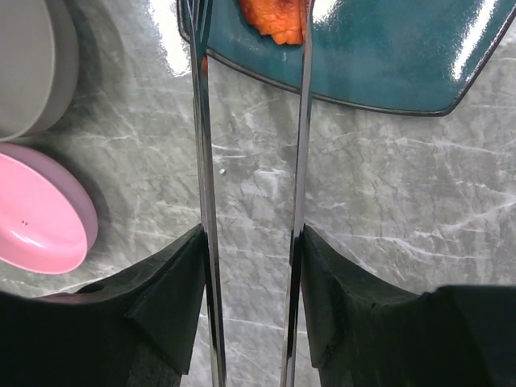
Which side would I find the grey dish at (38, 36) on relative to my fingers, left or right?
left
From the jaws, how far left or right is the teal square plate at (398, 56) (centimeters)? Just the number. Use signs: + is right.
+8.2
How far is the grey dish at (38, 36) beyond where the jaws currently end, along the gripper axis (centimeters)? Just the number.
12.1
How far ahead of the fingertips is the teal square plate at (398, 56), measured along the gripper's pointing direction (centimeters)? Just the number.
9.6
